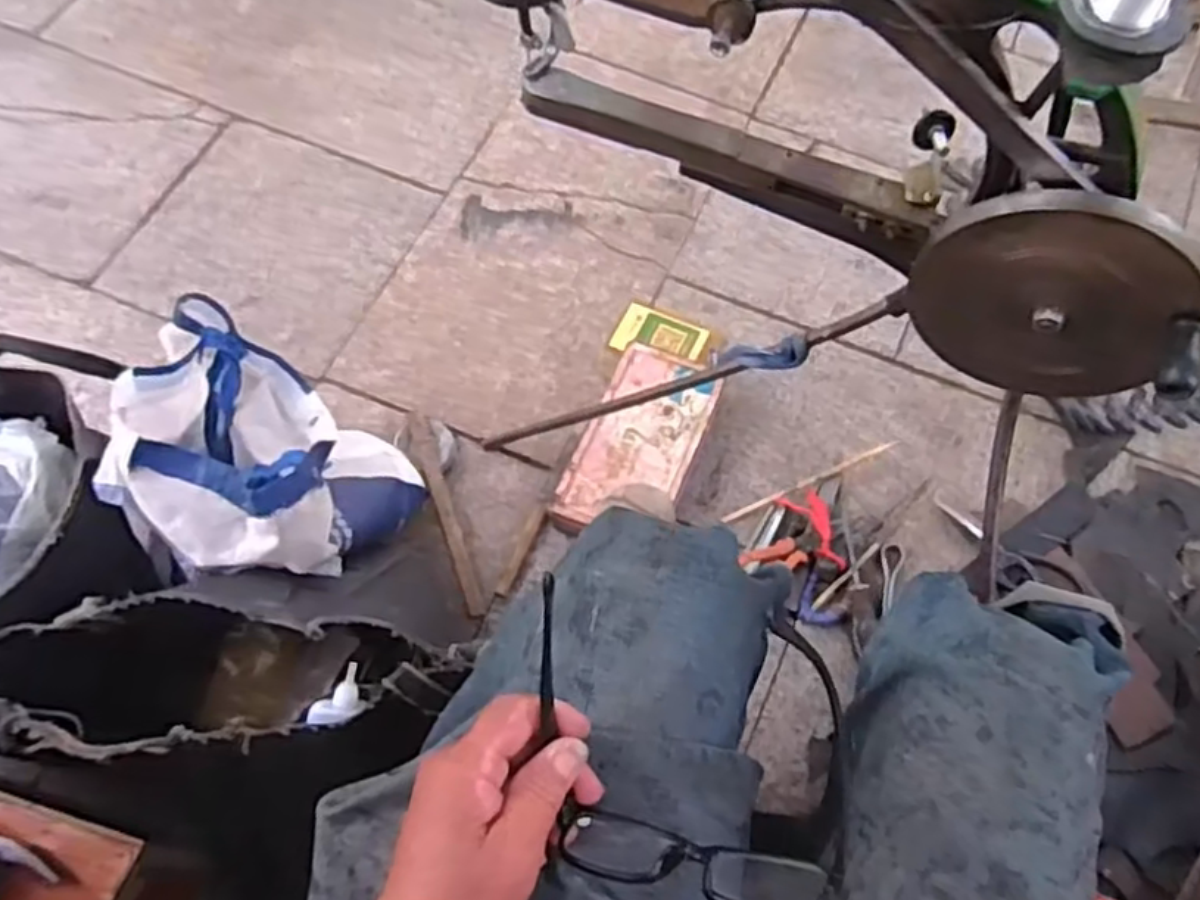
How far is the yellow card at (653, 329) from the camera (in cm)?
104.1
